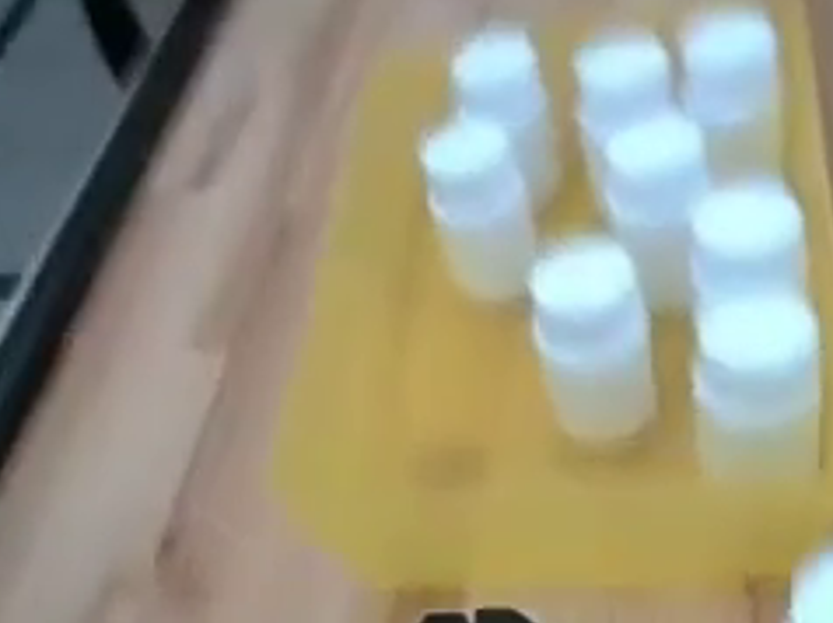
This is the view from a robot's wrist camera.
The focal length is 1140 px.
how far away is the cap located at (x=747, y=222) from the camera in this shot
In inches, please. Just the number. 14.7
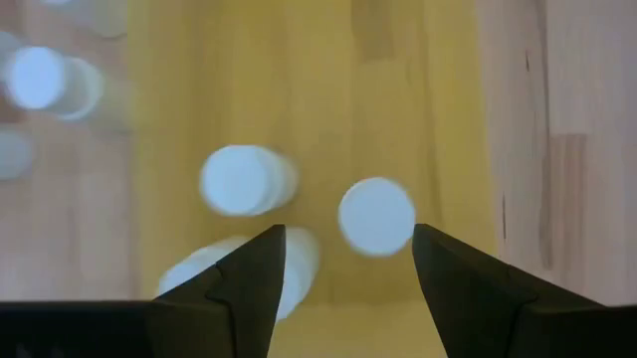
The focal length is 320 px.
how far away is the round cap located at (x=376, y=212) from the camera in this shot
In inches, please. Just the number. 6.2
